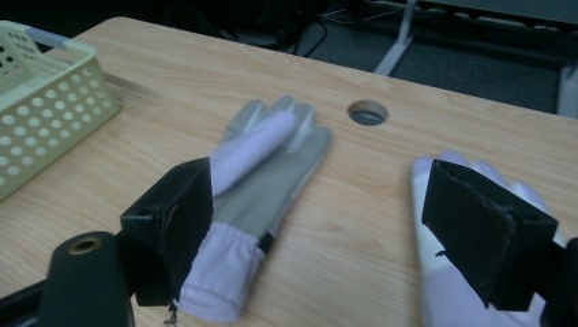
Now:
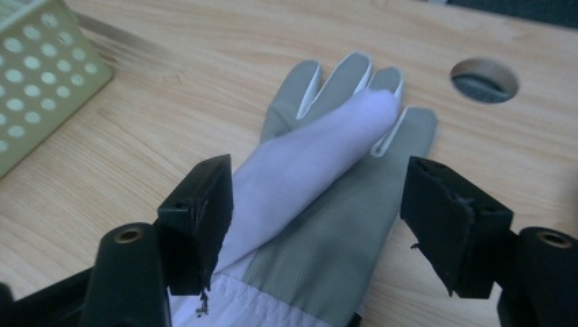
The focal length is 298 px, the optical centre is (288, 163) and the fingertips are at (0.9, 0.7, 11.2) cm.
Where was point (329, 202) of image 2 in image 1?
[258, 175]
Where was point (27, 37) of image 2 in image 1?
[73, 81]
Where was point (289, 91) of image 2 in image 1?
[241, 117]
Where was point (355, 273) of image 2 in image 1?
[269, 210]
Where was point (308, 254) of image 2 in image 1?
[242, 204]
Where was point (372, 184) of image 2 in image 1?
[285, 167]
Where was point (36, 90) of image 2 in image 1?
[70, 115]
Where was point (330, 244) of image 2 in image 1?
[256, 197]
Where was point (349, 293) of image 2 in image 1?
[265, 220]
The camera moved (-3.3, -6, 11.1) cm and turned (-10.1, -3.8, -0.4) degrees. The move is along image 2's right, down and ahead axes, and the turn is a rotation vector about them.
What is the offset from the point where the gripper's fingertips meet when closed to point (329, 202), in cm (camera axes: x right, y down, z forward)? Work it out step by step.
Match in image 1: (258, 175)
Lens distortion: small
With the camera's turn undone = (258, 175) rotated by (10.1, 3.8, 0.4) degrees = (278, 122)
Disparity in y = 122 - 202 = -80 px
Pixels from centre = 122 - 163 = -41 px
Depth = (focal length · move down - pixels from centre · move ahead) / disparity = (298 · (-6) - (-41) · 11.1) / (-80) = (-1788 - (-455.1)) / (-80) = -1332.9 / (-80) = 16.7 cm
Right of the camera = (x - centre x) · depth / focal length = (329 - 288) · 16.7 / 298 = 2.3 cm
Down from the camera = (y - centre y) · depth / focal length = (202 - 163) · 16.7 / 298 = 2.2 cm
From the fingertips = (right, down, depth) - fingertips = (2.3, 2.2, 16.7) - (0.9, 0.7, 11.2) = (1.4, 1.5, 5.5) cm
If I closed now, would that point be between the fingertips? no
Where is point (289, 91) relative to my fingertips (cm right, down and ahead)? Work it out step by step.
Match in image 1: (241, 117)
Lens distortion: small
With the camera's turn undone = (241, 117) rotated by (10.1, 3.8, 0.4) degrees = (260, 61)
Disparity in y = 61 - 91 = -30 px
Pixels from centre = 61 - 163 = -102 px
Depth = (focal length · move down - pixels from centre · move ahead) / disparity = (298 · (-6) - (-102) · 11.1) / (-30) = (-1788 - (-1132.2)) / (-30) = -655.8 / (-30) = 21.9 cm
Right of the camera = (x - centre x) · depth / focal length = (289 - 288) · 21.9 / 298 = 0.1 cm
Down from the camera = (y - centre y) · depth / focal length = (91 - 163) · 21.9 / 298 = -5.3 cm
From the fingertips = (right, down, depth) - fingertips = (0.1, -5.3, 21.9) - (0.9, 0.7, 11.2) = (-0.8, -6.0, 10.7) cm
If I closed now, would that point be between the fingertips? no
